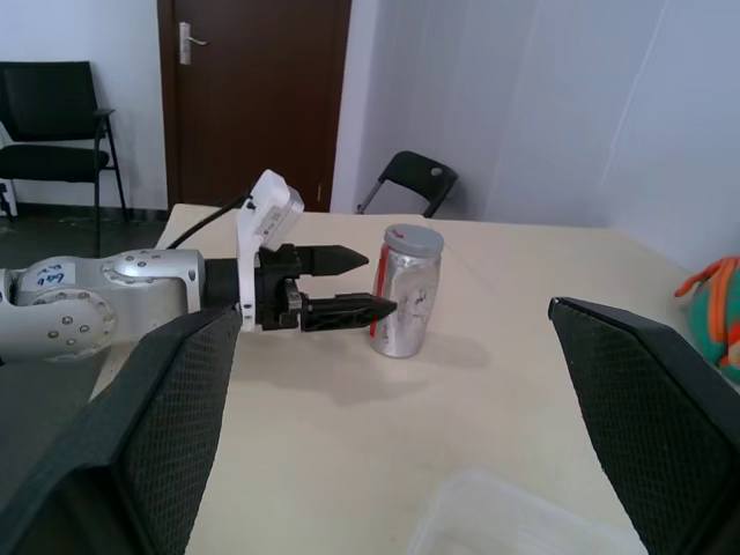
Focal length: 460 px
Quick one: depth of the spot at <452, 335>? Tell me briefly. The camera is 0.445 m from the spot at <452, 335>.
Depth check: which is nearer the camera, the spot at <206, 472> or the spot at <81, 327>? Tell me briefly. The spot at <206, 472>, it seems.
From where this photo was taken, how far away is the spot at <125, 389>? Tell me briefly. I'd say 0.064 m.
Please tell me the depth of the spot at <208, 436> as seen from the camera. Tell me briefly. 0.079 m or so.
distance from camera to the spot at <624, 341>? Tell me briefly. Roughly 0.076 m.
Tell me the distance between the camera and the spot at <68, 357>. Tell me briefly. Roughly 0.286 m.
